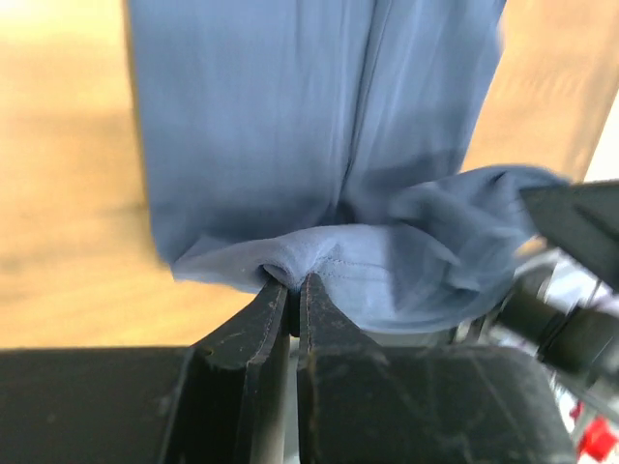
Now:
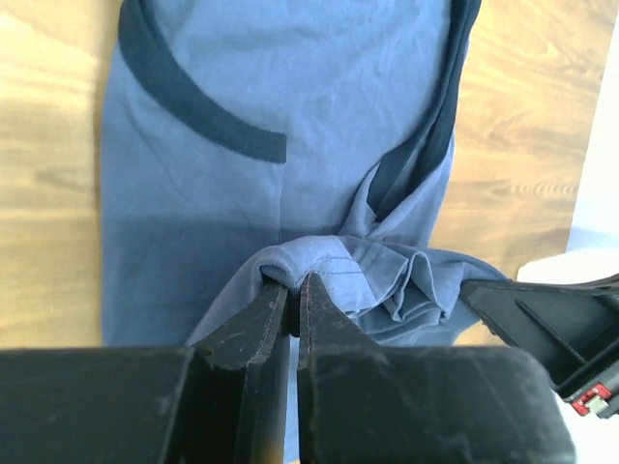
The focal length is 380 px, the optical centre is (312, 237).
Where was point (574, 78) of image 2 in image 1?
out of view
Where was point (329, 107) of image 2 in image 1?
out of view
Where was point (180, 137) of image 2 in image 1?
out of view
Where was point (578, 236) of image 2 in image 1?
out of view
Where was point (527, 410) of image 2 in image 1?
on the gripper
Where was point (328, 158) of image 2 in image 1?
out of view
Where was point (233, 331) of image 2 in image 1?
on the gripper
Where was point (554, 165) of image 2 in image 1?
out of view
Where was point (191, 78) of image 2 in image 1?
out of view
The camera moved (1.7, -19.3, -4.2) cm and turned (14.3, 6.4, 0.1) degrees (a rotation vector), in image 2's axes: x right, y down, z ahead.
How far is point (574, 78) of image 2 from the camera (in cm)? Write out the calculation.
Same point in image 1: out of view, so can't triangulate
Depth by eye: about 49.8 cm
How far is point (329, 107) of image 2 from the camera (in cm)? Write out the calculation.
Same point in image 1: out of view, so can't triangulate
Depth by eye: about 24.5 cm
